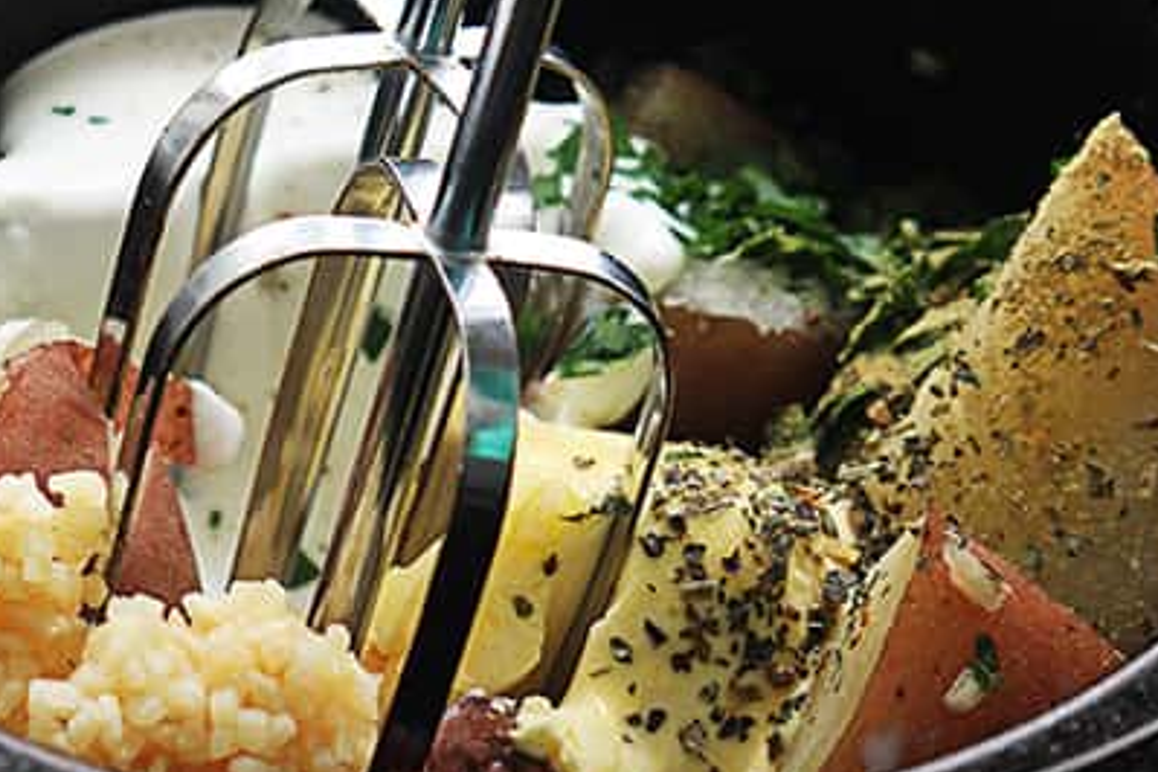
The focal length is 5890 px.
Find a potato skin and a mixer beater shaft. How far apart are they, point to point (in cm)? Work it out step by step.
Potato skin: pixel (1095, 407), depth ~ 72.2 cm
Mixer beater shaft: pixel (436, 195), depth ~ 66.6 cm
Offset in the image plane ~ 8.4 cm
Depth offset = 72.2 - 66.6 = 5.6 cm
Total distance = sqrt(offset in the image plane**2 + depth offset**2) = sqrt(8.4**2 + 5.6**2) = 10.1 cm
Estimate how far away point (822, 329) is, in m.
0.782
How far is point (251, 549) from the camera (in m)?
0.746
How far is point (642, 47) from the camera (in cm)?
83.1
